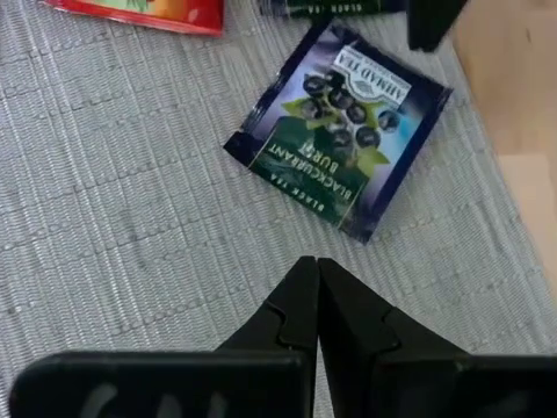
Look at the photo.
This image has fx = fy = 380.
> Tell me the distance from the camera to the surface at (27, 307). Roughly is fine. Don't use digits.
Thirteen centimetres
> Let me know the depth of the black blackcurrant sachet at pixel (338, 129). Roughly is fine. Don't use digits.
Fifteen centimetres
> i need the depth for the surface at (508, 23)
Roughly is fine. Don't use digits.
Seventeen centimetres
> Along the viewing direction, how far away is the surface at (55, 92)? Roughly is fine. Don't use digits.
Fourteen centimetres
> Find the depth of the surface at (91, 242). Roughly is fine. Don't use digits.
Fourteen centimetres
